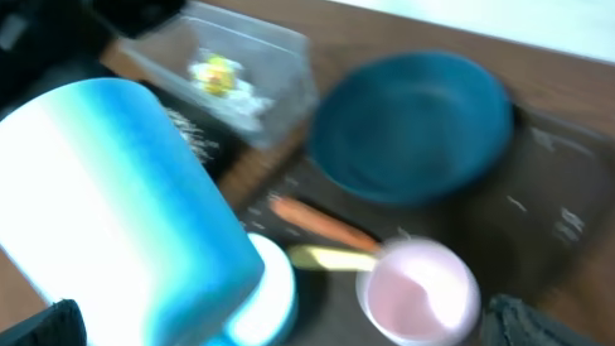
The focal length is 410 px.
**With the bowl located at 258,325 as the fixed target, is the large dark brown serving tray located at 519,222 moved down or up in the image?
(a) up
(b) down**
(b)

**right or left: where does the bowl located at 258,325 have to go to get to the large dark brown serving tray located at 519,222?
(a) left
(b) right**
(b)

**If the gripper moves 13 cm straight forward, do its fingertips overshoot the position level with the large dark brown serving tray located at 519,222?
(a) No
(b) Yes**
(a)

